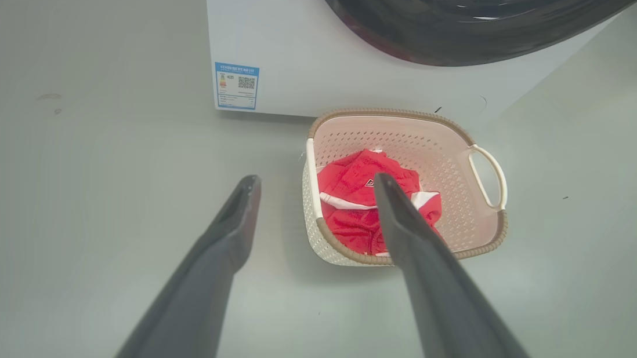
Input: Before the grasp: does the printed label at pixel <237, 77> fit within a 3 cm grip aperture? True or false?
Output: false
Input: Next, the distance between the basket at pixel <423, 141> and the white handle at pixel <477, 148>. (Unit: centimeters)
Output: That's roughly 9.1 cm.
Input: Depth reading at the printed label at pixel <237, 77> in centimeters?
Output: 45.3 cm or so.
